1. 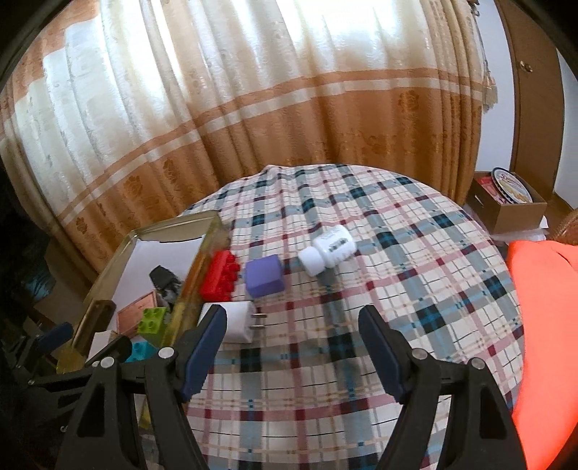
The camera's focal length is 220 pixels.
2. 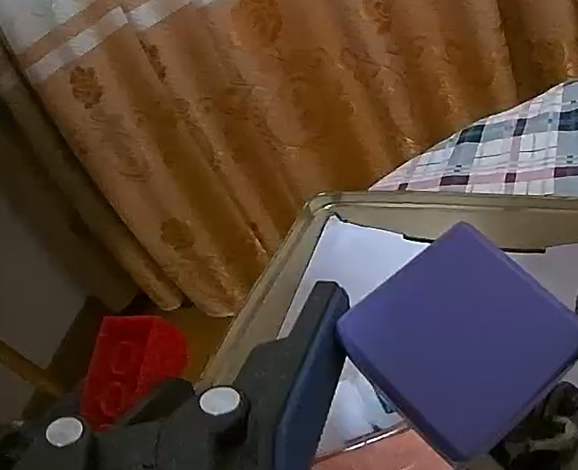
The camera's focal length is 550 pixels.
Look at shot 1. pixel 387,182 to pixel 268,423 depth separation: 0.180 m.
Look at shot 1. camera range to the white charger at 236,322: 0.190 m.
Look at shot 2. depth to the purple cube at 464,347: 0.099 m.
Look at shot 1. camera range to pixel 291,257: 0.263 m.
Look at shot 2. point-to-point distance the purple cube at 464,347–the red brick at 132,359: 0.131 m.
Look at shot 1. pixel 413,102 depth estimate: 0.523 m.
